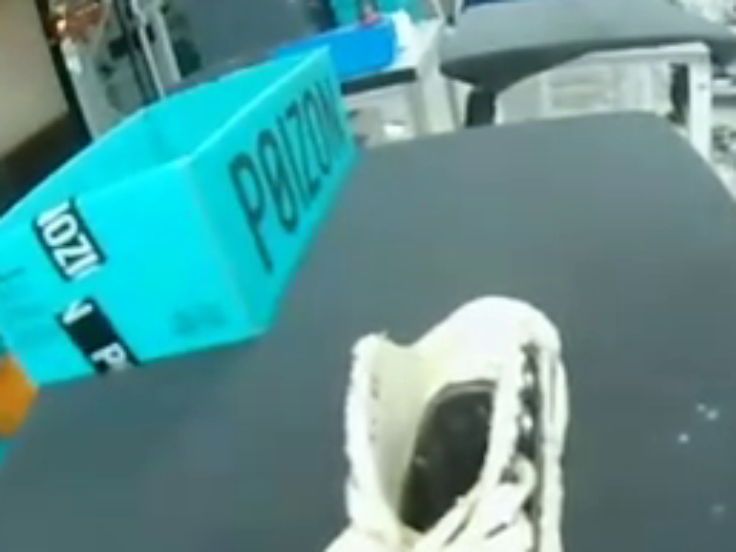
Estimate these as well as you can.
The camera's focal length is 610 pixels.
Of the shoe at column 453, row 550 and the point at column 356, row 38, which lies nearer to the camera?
shoe at column 453, row 550
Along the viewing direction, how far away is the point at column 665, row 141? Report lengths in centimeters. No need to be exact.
63
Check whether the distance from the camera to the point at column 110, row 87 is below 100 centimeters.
Nope.
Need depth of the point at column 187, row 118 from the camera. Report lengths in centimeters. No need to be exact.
81
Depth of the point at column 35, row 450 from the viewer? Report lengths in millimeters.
456
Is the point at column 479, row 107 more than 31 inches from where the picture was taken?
Yep.
